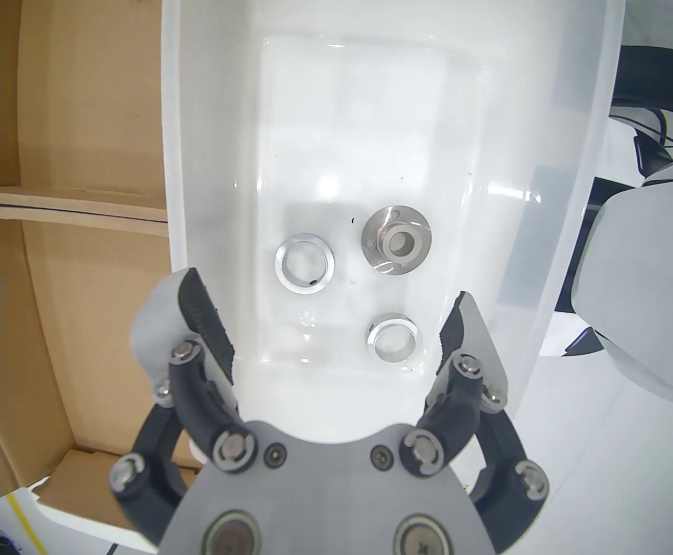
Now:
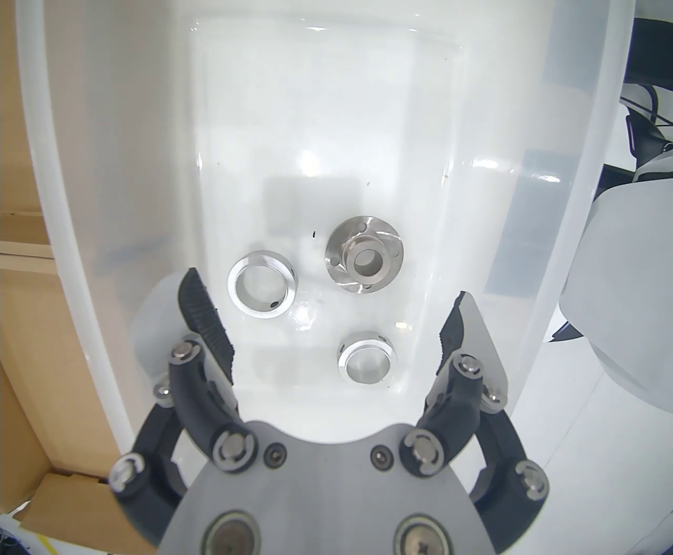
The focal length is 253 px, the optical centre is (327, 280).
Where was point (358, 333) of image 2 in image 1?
[386, 314]
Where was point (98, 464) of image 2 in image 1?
[122, 442]
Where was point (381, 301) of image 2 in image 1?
[408, 284]
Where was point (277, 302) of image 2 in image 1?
[316, 281]
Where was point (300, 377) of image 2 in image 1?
[330, 354]
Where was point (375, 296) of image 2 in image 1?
[403, 278]
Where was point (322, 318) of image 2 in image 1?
[354, 298]
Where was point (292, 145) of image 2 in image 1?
[339, 143]
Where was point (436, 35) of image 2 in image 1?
[462, 57]
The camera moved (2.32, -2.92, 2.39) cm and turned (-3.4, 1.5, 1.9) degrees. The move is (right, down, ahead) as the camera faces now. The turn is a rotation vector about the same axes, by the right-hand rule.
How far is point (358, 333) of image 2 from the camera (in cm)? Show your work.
In image 1: (386, 314)
Lens distortion: small
Corrected for the turn = (386, 314) rotated by (3.4, -1.5, -1.9) degrees = (380, 297)
Disparity in y = 297 − 333 = -36 px
Pixels from centre = 297 − 280 = 17 px
Depth = (focal length × move down − pixels from centre × move ahead) / disparity = (253 × (-2.92) − 17 × 2.39) / (-36) = (-738.76 − 40.63) / (-36) = -779.39 / (-36) = 21.6 cm
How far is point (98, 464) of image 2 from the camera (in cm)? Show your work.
In image 1: (122, 442)
Lens distortion: too large to triangulate
Depth by eye ≈ 26.5 cm
